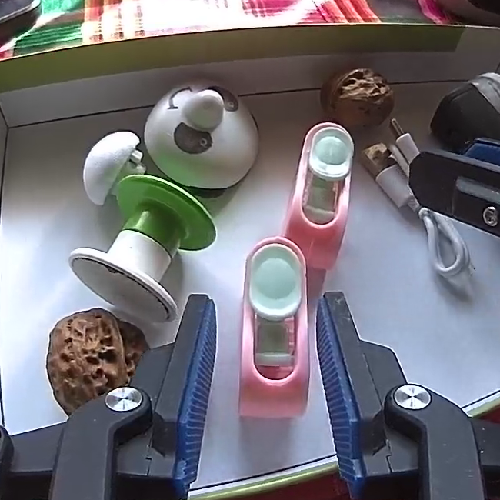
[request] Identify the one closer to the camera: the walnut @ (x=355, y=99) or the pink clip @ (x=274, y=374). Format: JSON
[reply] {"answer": "pink clip"}
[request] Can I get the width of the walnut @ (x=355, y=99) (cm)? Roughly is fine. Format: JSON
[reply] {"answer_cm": 3}
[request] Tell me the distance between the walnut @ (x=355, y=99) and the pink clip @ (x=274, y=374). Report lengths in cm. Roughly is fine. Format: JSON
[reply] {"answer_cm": 10}
